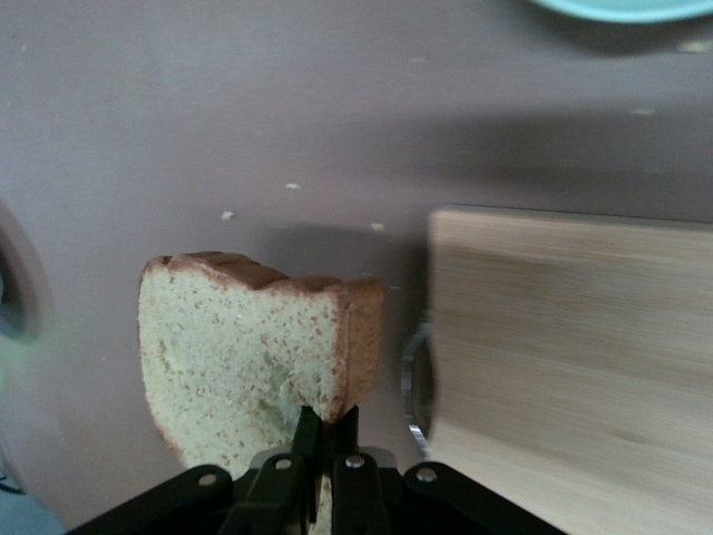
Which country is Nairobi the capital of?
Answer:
Nairobi is the capital of Kenya.
Give the 3D distance separating the spot at (x=683, y=204) and the cutting board @ (x=568, y=357). Use centimetres. A rough figure will do.
Answer:
9 cm
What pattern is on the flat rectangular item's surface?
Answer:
Light wood grain
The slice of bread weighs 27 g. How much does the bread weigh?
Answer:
The slice of bread weighs 27 g.
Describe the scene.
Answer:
A black gripper is holding a thick slice of bread above a greyish surface scattered with small crumbs. A wooden board with a metal handle lies to the right, and part of a light teal object shows at the top right.
the depth at the spot at (x=221, y=224) (centimetres)? A rough figure will do.
Answer:
32 cm
So which is further, the cutting board @ (x=568, y=357) or the spot at (x=683, y=204)?
Answer:
the cutting board @ (x=568, y=357)
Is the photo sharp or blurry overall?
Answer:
Blurry
